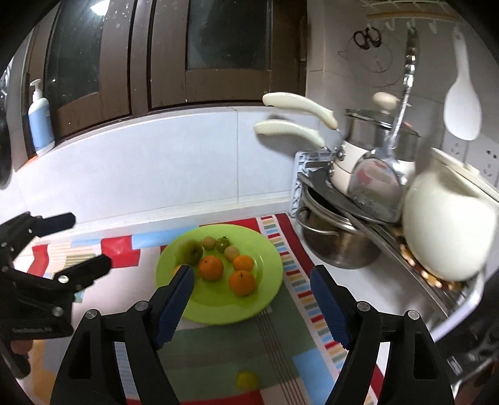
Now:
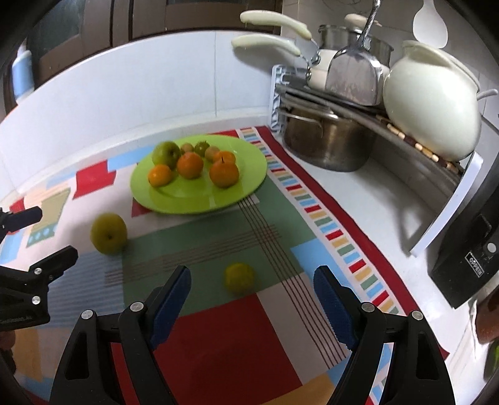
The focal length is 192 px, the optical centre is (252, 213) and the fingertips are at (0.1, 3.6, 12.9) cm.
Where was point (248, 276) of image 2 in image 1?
[254, 383]
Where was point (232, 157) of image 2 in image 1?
[250, 264]
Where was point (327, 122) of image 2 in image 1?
[343, 231]
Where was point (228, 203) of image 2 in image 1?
[245, 317]
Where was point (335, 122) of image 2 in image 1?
[350, 232]
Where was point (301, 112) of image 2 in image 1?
[319, 220]
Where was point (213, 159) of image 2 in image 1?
[233, 262]
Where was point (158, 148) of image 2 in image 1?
[181, 247]
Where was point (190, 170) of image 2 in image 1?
[211, 275]
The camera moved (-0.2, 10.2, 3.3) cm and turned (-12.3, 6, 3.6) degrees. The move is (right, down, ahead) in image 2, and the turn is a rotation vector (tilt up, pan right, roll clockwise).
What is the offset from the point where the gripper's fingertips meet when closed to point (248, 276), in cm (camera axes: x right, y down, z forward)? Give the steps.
Match in image 1: (254, 383)
Lens distortion: too large to triangulate
Depth ≈ 16.1 cm
Right of the camera ≈ -0.4 cm
Down from the camera ≈ 5.5 cm
Offset = (right, down, depth) - fingertips = (-0.4, 5.5, 16.1) - (0.1, 3.6, 12.9) = (-0.5, 1.9, 3.2) cm
Between the fingers? no
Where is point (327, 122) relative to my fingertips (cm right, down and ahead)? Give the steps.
Match in image 1: (343, 231)
Lens distortion: too large to triangulate
Depth ≈ 26.6 cm
Right of the camera ≈ 11.9 cm
Down from the camera ≈ -14.7 cm
Offset = (right, down, depth) - fingertips = (11.9, -14.7, 26.6) - (0.1, 3.6, 12.9) = (11.8, -18.3, 13.7) cm
Between the fingers? no
